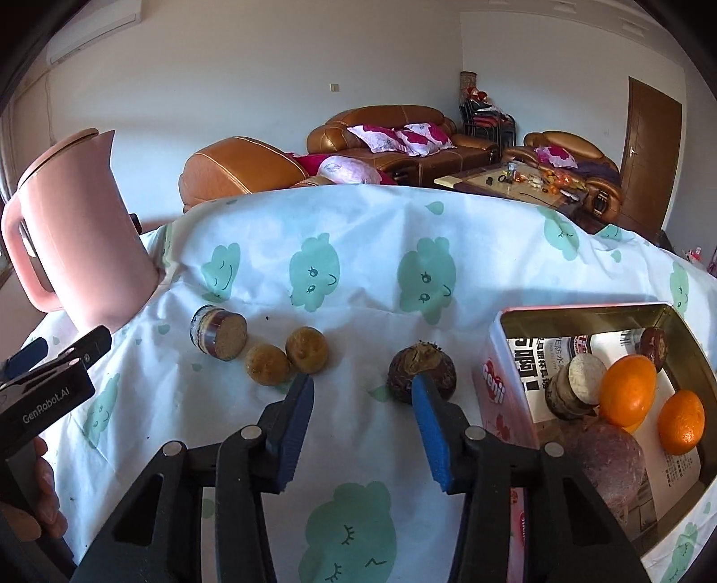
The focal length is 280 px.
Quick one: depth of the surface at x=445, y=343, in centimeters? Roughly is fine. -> About 18 centimeters from the camera.
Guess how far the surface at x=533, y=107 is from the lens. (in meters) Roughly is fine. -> About 2.52 meters.
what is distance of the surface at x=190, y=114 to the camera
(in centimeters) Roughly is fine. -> That's 137 centimeters.
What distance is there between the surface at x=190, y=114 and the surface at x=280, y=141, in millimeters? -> About 867 millimeters, straight-line.
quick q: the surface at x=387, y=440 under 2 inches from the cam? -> No.
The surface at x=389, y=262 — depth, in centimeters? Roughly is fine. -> Maybe 20 centimeters.
